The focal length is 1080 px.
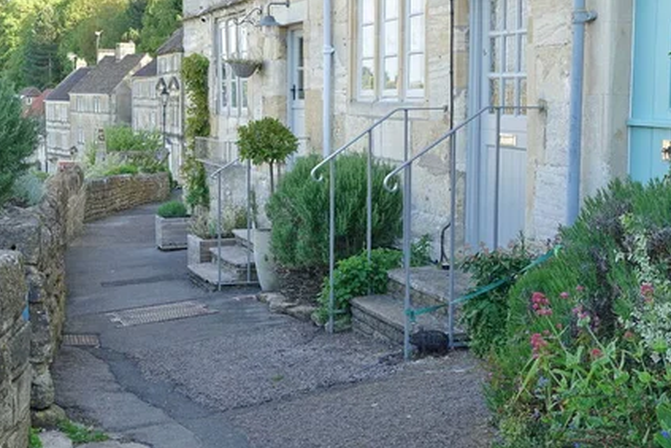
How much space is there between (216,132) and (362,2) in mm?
5940

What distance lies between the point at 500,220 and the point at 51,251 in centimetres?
364

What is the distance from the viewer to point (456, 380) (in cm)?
641

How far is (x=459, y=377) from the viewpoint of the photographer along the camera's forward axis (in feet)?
21.3

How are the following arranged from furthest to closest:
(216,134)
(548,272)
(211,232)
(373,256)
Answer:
(216,134) → (211,232) → (373,256) → (548,272)

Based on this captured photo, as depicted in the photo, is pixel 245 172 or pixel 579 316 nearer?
pixel 579 316

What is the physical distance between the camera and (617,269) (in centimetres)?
452

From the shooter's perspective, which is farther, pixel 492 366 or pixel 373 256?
pixel 373 256

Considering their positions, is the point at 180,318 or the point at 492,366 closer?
the point at 492,366

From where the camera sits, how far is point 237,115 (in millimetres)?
15343

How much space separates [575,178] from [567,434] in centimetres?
400

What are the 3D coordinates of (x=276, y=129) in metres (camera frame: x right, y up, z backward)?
(-0.59, 0.95, -10.80)

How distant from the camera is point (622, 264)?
14.8 feet

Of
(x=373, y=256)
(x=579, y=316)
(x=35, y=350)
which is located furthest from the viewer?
(x=373, y=256)

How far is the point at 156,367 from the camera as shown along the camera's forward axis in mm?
8031

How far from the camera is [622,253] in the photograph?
15.1 feet

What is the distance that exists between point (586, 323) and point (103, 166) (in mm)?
26566

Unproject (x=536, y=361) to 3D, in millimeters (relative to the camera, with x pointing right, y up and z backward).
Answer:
(778, -530, -4185)

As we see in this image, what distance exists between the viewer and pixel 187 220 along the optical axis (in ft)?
53.1

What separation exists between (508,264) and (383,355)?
3.95 feet

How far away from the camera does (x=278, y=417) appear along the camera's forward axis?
6.35 meters

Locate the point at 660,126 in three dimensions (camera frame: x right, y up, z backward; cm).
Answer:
(202, 61, -669)

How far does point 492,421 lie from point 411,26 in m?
5.49
